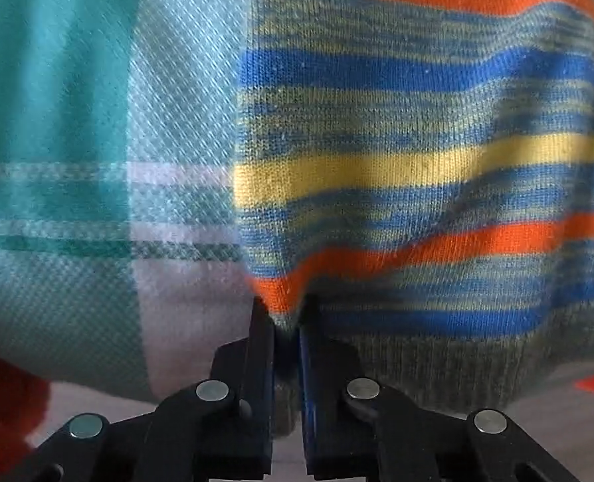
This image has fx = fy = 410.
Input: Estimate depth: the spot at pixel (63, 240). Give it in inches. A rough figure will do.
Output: 4 inches
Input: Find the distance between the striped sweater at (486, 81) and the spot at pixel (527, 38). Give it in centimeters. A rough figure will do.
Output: 2 centimeters
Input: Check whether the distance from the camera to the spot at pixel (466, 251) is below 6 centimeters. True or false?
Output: False
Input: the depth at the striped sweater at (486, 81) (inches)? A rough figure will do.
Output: 4 inches
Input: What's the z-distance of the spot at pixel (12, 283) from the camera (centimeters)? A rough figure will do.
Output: 10 centimeters
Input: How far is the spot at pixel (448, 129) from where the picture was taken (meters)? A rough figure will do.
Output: 0.10 meters
